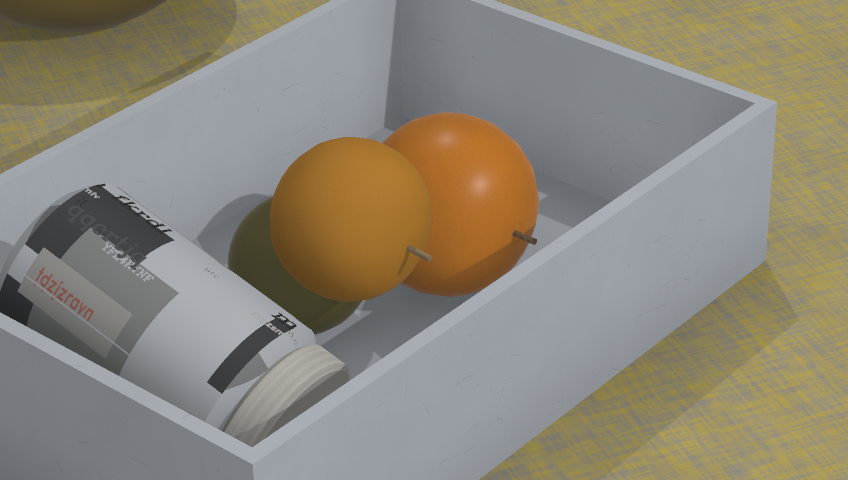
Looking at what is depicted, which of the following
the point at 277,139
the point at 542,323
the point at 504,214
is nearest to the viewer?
the point at 542,323

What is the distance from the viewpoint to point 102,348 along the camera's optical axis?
0.81 m

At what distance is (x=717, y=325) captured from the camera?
92.9 centimetres

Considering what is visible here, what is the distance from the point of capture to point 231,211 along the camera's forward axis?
997 mm

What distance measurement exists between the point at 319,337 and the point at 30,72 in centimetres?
27.3

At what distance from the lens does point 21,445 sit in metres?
0.83

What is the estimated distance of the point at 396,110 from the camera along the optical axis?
41.92 inches

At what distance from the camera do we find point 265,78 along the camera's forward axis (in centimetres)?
98.5

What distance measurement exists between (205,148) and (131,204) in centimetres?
13.3

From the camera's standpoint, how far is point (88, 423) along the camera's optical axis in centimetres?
79.2

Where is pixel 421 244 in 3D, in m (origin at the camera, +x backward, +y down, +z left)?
(-0.856, 0.002, 0.001)

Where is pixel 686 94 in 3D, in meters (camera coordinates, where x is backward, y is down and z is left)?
(-0.949, -0.059, -0.107)

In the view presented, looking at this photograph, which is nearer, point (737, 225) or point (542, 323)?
point (542, 323)

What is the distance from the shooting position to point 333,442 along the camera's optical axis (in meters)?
0.77

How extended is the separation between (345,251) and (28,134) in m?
0.28

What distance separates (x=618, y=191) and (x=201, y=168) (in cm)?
17.8

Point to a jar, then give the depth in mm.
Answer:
[164,315], 805 mm

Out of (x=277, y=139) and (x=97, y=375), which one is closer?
(x=97, y=375)
